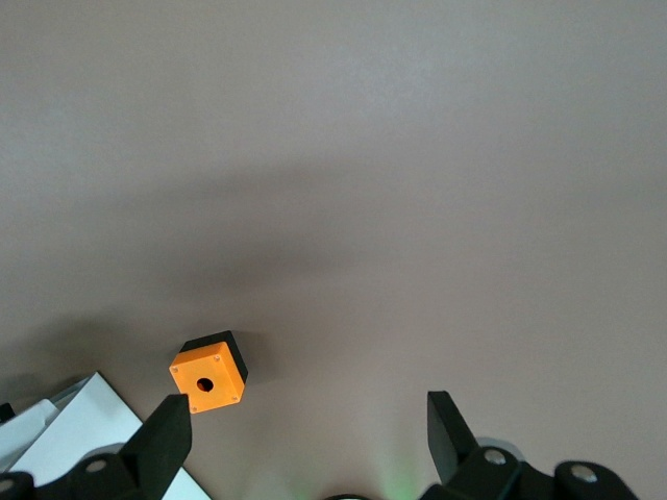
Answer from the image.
Camera-to-orange box at (208, 374) range? Tell me briefly. Answer: Roughly 20.5 inches.
How far is the orange box at (208, 374) located from the surface at (478, 193)? Tell me briefly. Answer: Best guess: 16.5 inches.
What distance separates the surface at (188, 346) from the camera? Tell me briefly. Answer: 22.3 inches, roughly.
is the camera less than 13 inches away from the surface at (635, 254)
Answer yes or no. Answer: No.
The surface at (478, 193) — depth? Answer in a sentence. Answer: The surface at (478, 193) sits about 20.4 inches away.
When you look at this picture and think about how far things are from the camera, which would you say is nearer, the surface at (84, 127) or the surface at (636, 282)? Answer in a sentence. Answer: The surface at (84, 127) is closer to the camera.
In terms of distance from the camera, by what margin does the surface at (365, 339) exceed the surface at (450, 457)? Answer in a sentence. Answer: The surface at (365, 339) is 18.2 inches farther back.
